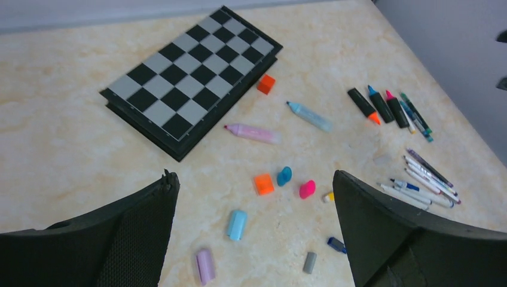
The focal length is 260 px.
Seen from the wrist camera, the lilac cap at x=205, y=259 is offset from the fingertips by 71 mm to the left.
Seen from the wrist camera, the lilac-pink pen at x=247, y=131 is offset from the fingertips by 19 mm to the left.
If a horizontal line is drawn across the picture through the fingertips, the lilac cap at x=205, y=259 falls below it.
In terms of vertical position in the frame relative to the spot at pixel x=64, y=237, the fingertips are further up.
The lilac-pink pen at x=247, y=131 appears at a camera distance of 458 mm.
